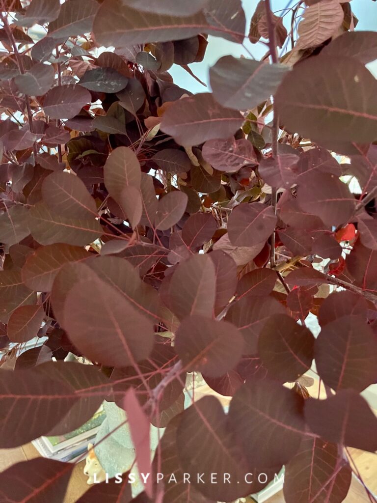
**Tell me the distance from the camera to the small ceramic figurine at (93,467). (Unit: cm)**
about 131.6 centimetres

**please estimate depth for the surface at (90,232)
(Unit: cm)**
about 58.3 centimetres

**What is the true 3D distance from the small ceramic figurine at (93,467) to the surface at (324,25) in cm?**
about 123.9 centimetres

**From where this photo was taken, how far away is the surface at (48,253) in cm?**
about 58.2 centimetres

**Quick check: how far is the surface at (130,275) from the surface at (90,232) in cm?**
about 9.4 centimetres

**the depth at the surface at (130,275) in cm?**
about 53.0 centimetres

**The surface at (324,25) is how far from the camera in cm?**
about 58.0 centimetres

